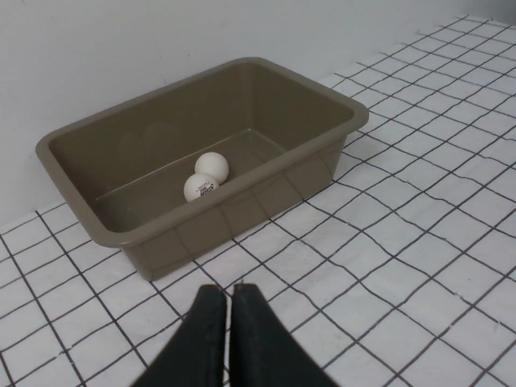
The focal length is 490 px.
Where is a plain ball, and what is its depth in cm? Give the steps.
Location: (211, 162)
Opposite edges: (198, 158), (228, 173)
Size in pixels = sqrt((228 - 198)**2 + (173 - 158)**2) = 34 px
Actual size ~ 4.0 cm
Depth = focal length * actual size / size in pixels = 490 * 4.0 / 34 = 57.6 cm
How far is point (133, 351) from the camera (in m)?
0.43
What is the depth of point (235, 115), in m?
0.66
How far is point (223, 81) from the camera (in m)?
0.63
